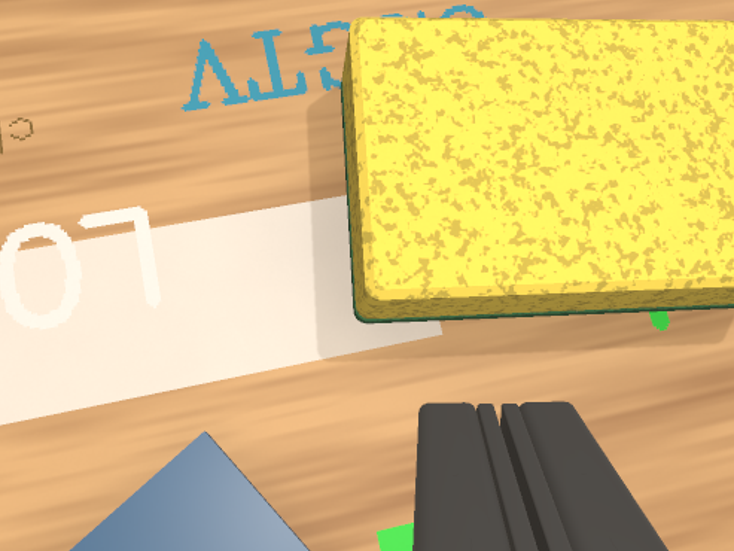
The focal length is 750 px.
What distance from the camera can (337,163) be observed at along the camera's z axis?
213mm

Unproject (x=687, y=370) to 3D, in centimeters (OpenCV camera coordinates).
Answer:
(8.9, 2.6, 20.9)

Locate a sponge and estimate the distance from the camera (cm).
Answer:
(565, 169), 18.3 cm

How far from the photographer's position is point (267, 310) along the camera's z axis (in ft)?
0.658

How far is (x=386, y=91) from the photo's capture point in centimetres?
18.3

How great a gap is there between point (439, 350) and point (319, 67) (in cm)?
8.9

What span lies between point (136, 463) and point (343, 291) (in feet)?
0.223

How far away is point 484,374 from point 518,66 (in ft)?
0.265

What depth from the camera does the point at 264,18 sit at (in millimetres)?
221

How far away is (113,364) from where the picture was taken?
0.193 m

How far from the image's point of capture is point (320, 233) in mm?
207

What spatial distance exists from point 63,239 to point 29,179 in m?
0.019

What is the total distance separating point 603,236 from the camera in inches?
7.08

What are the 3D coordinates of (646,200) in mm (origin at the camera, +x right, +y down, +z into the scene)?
(68, -18, 183)

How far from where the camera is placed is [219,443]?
0.191 meters
